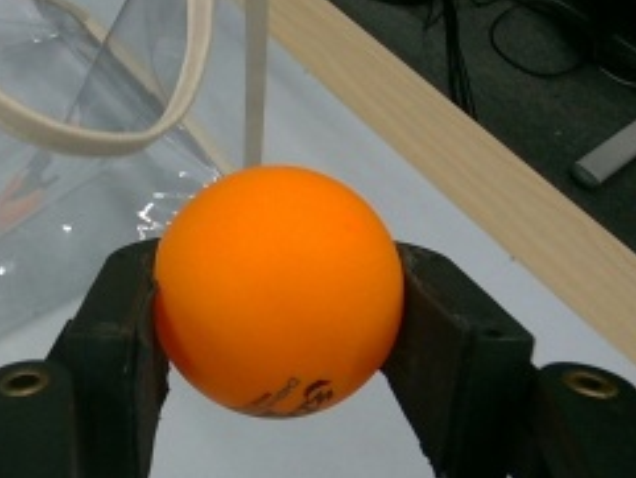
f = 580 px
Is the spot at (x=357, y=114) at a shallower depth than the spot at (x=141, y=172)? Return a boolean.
false
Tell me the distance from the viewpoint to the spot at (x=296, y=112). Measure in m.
0.415 metres
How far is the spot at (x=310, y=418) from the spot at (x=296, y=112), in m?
0.218 metres
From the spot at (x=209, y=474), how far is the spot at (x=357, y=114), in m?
0.290 metres
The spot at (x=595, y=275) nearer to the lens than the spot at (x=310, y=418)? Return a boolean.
false
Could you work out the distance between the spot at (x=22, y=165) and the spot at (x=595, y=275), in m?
0.384 metres
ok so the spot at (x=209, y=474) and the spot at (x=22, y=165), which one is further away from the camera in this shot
the spot at (x=22, y=165)
